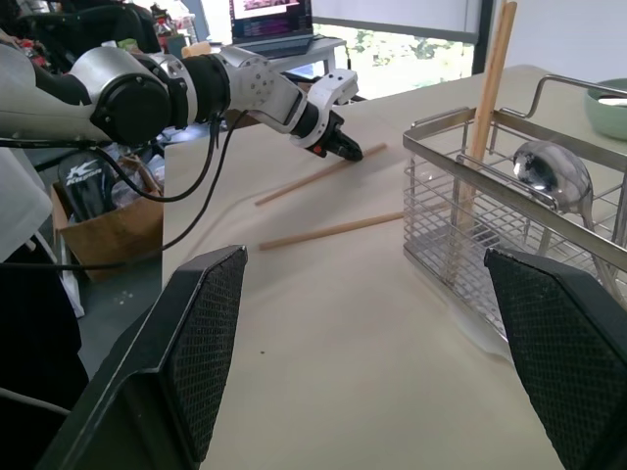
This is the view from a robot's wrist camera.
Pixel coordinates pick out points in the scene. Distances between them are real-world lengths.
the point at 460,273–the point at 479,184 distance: 91 mm
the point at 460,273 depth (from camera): 305 mm
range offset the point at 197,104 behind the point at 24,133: 82 mm
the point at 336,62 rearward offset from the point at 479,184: 1138 mm
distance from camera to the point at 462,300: 324 mm
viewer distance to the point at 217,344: 76 mm
